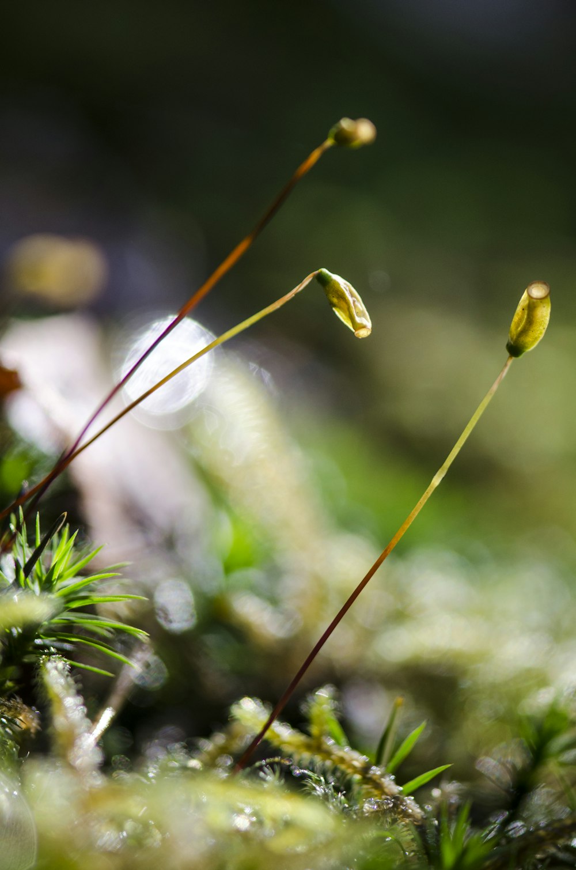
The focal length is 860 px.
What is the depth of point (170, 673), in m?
0.056
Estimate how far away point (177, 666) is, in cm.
5.8
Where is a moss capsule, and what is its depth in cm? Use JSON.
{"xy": [345, 303], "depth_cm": 4.1}
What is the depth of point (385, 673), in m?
0.060
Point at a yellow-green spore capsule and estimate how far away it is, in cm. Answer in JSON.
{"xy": [529, 319], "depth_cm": 4.0}
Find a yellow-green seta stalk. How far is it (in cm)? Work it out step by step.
Position in the image: (518, 344)
Opposite edges: (239, 769), (542, 282)
Size in the image = sqrt((542 - 239)^2 + (769 - 282)^2) = 574 px
True size ≈ 2.7 cm
Distance from the camera = focal length * true size / size in the image = 860 * 2.7 / 574 = 4.0 cm
